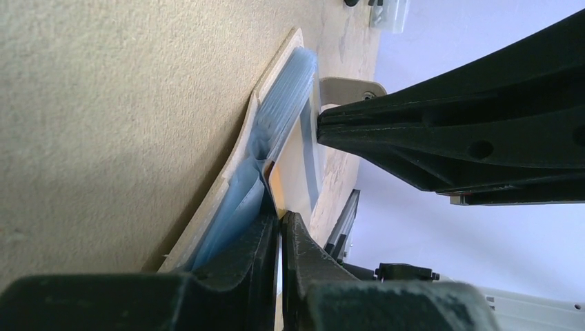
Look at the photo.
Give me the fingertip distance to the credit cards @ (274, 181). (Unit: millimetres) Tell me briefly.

About 23 millimeters from the credit cards @ (274, 181).

